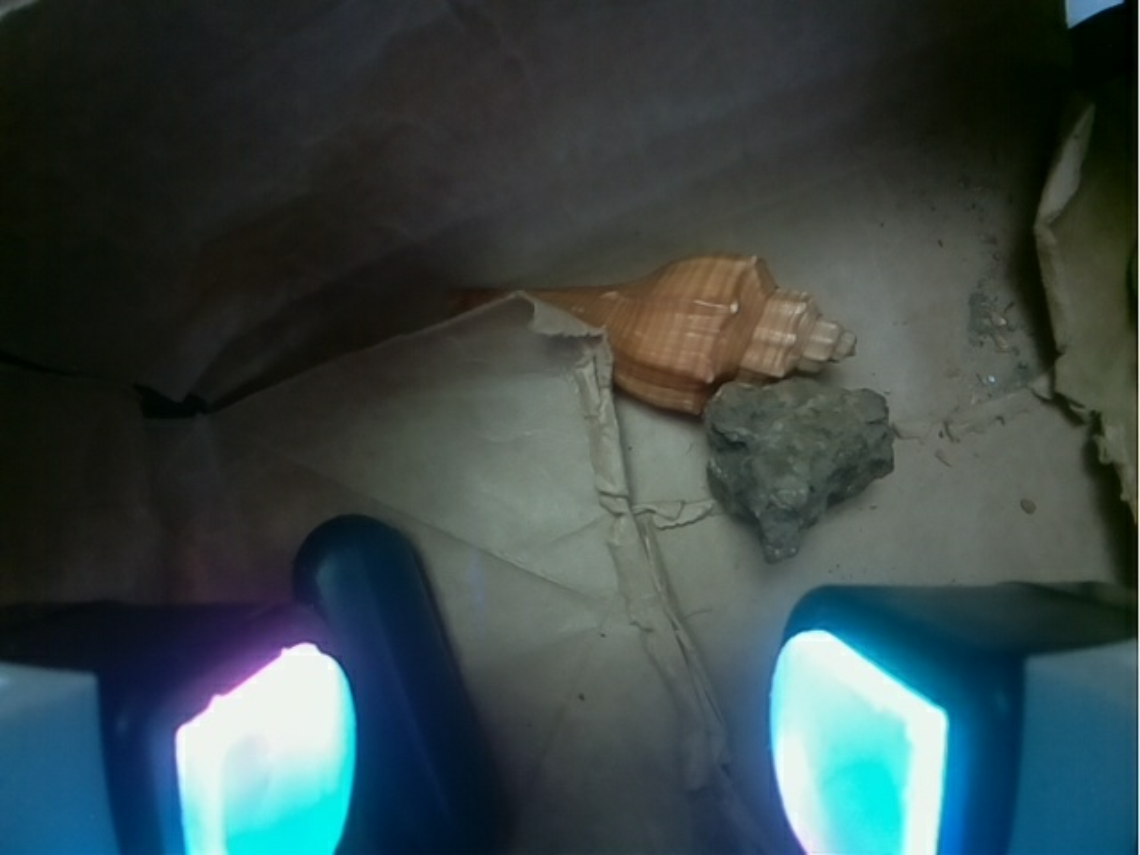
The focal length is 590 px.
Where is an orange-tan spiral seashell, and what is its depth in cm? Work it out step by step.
Position in the image: (713, 330)
Edge pixels: (681, 260), (709, 396)
Apparent size = sqrt((709 - 681)^2 + (396 - 260)^2) = 139 px
True size ≈ 2.7 cm
Depth = focal length * true size / apparent size = 590 * 2.7 / 139 = 11.5 cm
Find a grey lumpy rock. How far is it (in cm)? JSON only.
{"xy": [798, 456], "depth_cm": 10.3}
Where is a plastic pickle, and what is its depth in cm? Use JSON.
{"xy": [394, 649], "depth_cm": 11.7}
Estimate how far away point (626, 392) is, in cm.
12.8
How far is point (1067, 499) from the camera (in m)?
0.124
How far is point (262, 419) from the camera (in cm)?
14.0
